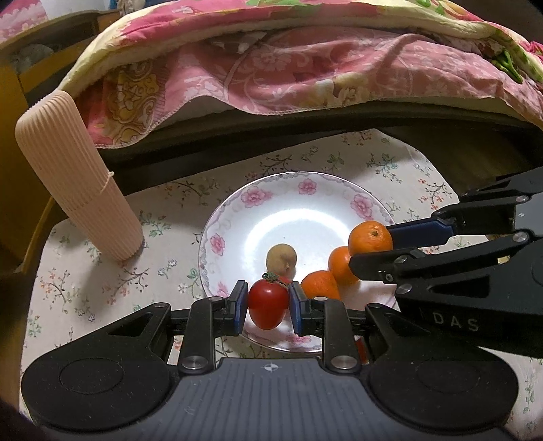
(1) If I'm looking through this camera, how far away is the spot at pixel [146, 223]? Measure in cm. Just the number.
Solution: 28.0
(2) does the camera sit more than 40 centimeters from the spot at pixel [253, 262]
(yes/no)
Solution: No
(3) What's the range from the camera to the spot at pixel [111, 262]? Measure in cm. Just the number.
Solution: 24.6
